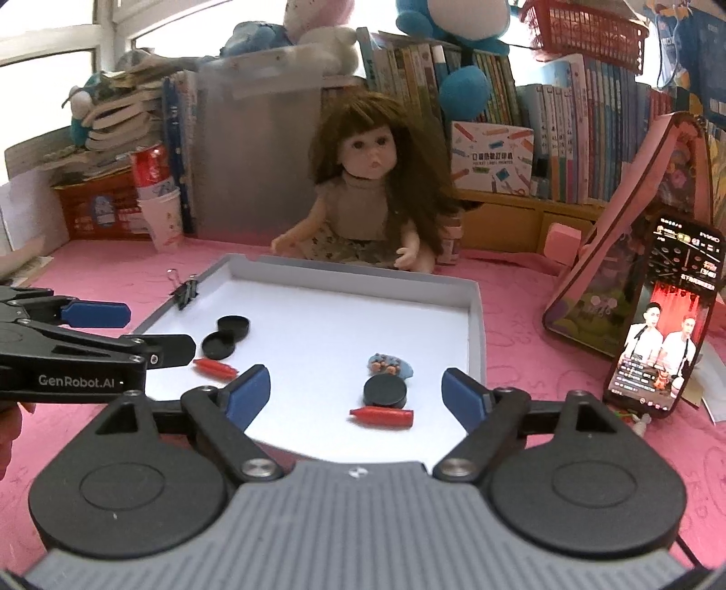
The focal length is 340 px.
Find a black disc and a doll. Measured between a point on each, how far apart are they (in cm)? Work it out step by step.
Black disc: pixel (384, 390), depth ≈ 25.0 cm
Doll: pixel (384, 187), depth ≈ 39.2 cm
Difference across the image ≈ 19.9 cm
Depth difference = 39.2 - 25.0 = 14.2 cm
Total distance = √(difference across the image² + depth difference²) = √(19.9² + 14.2²) = 24.4 cm
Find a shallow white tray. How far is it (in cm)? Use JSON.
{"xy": [318, 318], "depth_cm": 34.5}
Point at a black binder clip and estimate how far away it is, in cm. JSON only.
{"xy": [185, 292], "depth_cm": 33.1}
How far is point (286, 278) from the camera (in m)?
0.397
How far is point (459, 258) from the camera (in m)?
0.465
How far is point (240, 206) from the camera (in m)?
0.518
